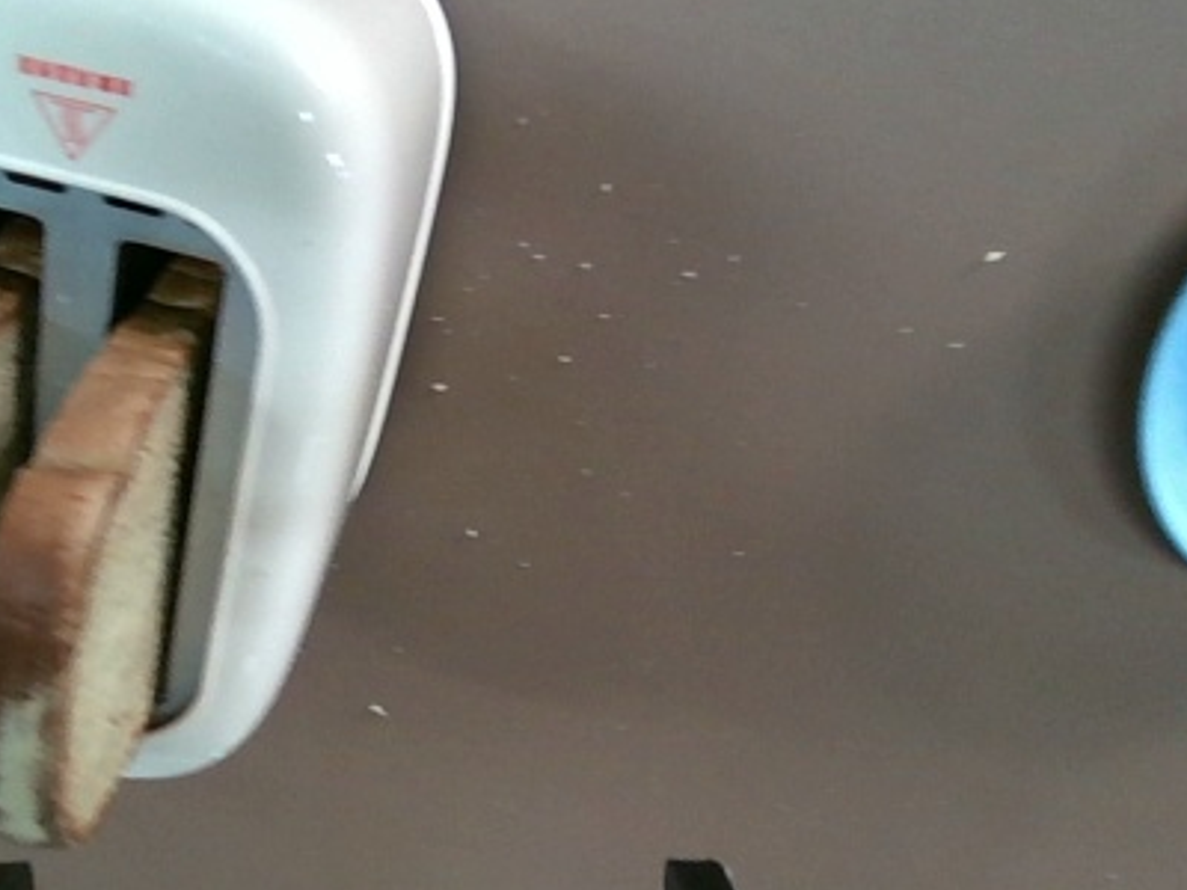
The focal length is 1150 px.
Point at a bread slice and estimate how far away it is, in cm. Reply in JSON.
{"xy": [75, 594], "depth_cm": 21.6}
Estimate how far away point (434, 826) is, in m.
0.539
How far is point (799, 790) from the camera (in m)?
0.510
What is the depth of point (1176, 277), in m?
0.391
